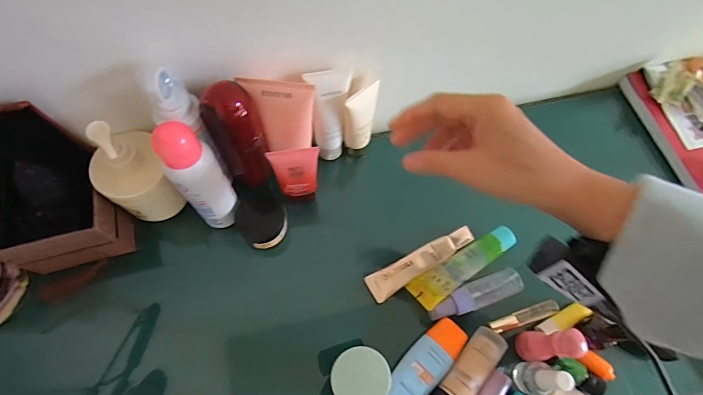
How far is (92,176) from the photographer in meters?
0.391

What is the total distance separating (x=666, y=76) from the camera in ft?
1.794

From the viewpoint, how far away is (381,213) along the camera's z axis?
654mm

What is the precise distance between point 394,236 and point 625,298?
43.0 centimetres

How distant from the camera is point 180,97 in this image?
13.75 inches

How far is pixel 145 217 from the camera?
1.450 feet

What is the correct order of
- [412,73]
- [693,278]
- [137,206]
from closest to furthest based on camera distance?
[693,278]
[137,206]
[412,73]

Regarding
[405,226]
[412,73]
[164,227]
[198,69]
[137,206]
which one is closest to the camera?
[198,69]

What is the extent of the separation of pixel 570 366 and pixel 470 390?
11.5cm

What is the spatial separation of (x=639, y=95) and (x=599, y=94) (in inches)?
2.54

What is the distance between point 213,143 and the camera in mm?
414

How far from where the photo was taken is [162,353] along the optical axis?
3.228 feet

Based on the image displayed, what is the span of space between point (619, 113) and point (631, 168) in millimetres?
90

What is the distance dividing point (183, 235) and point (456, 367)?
0.385m

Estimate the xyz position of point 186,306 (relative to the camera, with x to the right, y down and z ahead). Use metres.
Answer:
(-0.434, 0.285, 1.009)

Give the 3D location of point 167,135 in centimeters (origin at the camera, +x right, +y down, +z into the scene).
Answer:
(-15.3, -5.1, 31.9)

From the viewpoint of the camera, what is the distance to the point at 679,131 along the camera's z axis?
0.544 m

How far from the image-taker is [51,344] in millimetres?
774

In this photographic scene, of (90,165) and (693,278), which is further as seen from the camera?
(90,165)

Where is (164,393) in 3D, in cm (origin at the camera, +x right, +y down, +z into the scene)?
(-47.5, 49.9, 97.6)

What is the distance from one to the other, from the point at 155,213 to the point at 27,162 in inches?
5.15

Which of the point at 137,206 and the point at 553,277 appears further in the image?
the point at 137,206

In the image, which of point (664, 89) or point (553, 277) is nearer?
point (553, 277)
